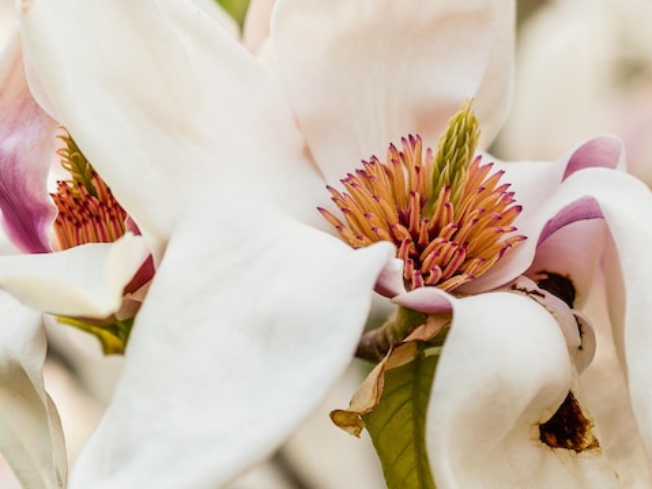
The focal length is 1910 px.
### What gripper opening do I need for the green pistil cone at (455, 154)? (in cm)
Something like 0.4 centimeters.

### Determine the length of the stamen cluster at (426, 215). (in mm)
I make the stamen cluster at (426, 215) about 23 millimeters.

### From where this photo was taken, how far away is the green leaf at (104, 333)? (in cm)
It's roughly 24.4 centimeters from the lens.

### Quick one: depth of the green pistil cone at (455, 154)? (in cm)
Its depth is about 22.3 centimeters.

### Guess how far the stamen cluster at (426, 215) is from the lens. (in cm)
It's 22.6 centimeters away.

